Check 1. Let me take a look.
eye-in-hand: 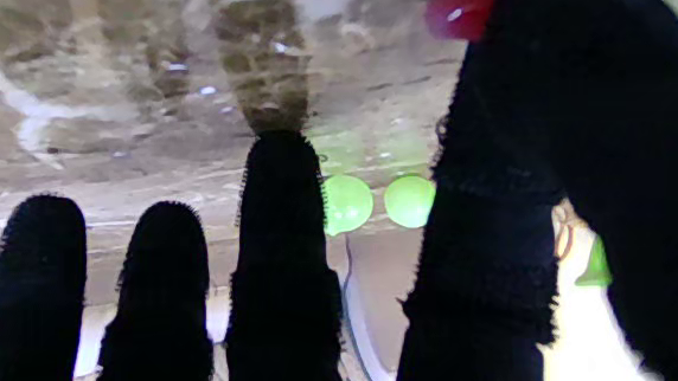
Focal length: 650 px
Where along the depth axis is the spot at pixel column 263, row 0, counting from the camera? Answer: 8.6 centimeters
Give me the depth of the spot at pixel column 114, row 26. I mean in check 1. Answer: 8.6 centimeters
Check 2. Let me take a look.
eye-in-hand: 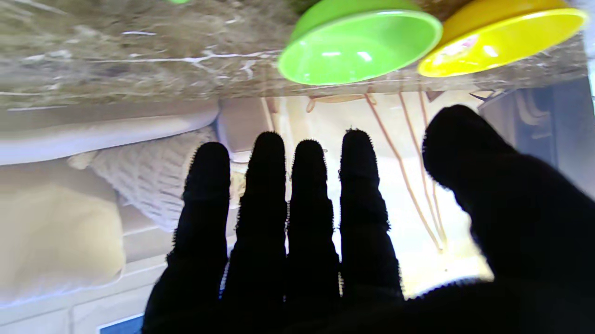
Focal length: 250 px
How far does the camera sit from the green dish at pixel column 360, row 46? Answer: 26.1 centimeters
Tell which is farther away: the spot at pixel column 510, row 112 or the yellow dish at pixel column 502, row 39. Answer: The spot at pixel column 510, row 112
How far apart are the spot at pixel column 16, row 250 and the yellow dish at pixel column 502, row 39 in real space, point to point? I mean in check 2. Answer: 66.6 centimeters
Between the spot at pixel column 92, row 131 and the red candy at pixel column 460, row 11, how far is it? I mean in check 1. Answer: 8.1 centimeters
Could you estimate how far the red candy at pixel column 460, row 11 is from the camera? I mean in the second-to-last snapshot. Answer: 9.5 centimeters
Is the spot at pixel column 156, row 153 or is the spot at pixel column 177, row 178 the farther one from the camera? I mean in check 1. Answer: The spot at pixel column 177, row 178
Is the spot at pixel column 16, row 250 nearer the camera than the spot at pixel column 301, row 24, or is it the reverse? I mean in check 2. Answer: The spot at pixel column 301, row 24
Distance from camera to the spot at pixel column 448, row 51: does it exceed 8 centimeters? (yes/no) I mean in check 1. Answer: Yes
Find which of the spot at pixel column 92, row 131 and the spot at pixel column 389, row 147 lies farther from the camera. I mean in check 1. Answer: The spot at pixel column 389, row 147
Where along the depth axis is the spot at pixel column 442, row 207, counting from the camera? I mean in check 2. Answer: 72.7 centimeters
